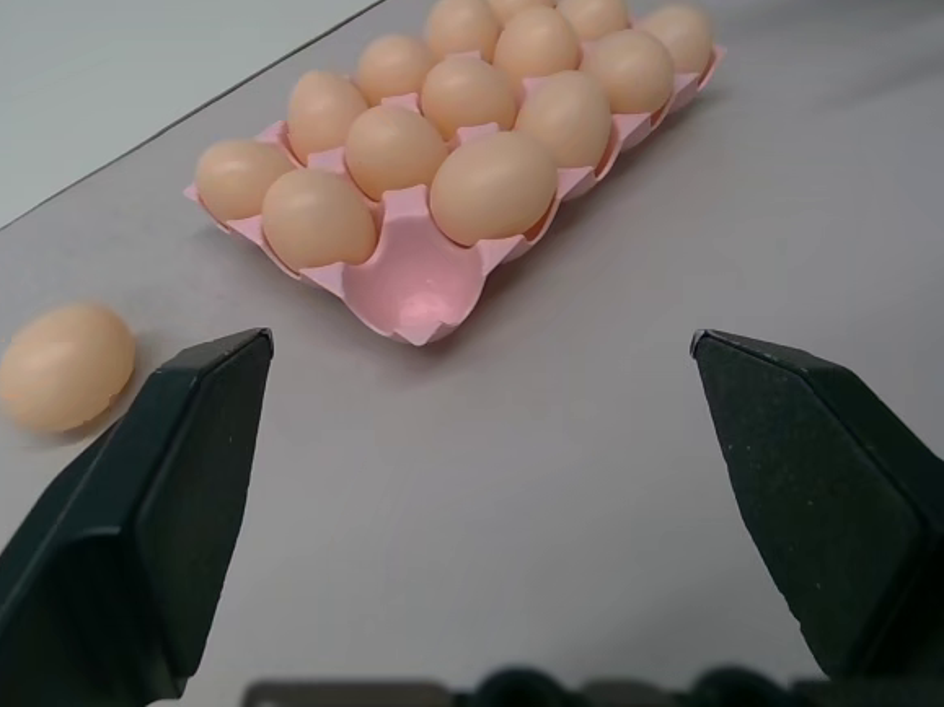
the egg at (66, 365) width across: 1.8 inches.
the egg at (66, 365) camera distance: 8.3 inches.
